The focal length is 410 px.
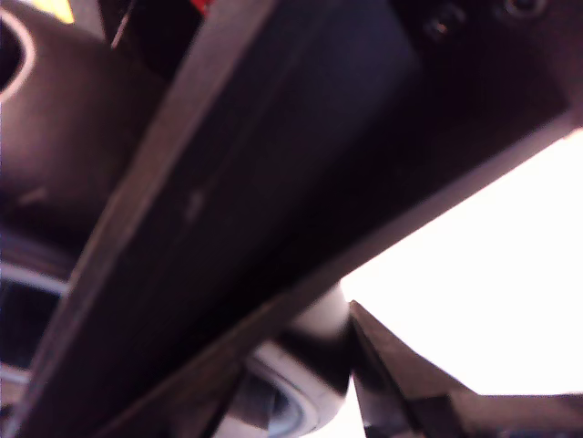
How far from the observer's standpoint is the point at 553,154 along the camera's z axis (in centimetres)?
29.1

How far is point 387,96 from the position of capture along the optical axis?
63 mm

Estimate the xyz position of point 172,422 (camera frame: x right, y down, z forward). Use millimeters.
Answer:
(-18, 27, 58)

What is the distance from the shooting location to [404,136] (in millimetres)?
65

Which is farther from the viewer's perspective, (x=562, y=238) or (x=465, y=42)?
(x=562, y=238)

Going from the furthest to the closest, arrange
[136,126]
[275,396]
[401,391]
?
[275,396]
[401,391]
[136,126]

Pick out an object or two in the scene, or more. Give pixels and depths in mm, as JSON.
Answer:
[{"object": "blurred dark bar", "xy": [228, 211], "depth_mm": 58}]

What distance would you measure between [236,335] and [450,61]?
0.056 m

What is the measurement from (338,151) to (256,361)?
52 millimetres

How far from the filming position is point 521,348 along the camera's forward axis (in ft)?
0.732

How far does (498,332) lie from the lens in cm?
23.2

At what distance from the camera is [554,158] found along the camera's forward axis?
0.289 meters

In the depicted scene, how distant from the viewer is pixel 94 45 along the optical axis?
0.199 feet

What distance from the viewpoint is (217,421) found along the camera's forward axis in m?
0.072

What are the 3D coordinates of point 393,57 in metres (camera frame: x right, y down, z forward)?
(0.014, -0.026, 0.063)

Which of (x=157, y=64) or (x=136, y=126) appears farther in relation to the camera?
(x=157, y=64)

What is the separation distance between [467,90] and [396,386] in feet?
0.182

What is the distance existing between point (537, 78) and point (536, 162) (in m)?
0.263
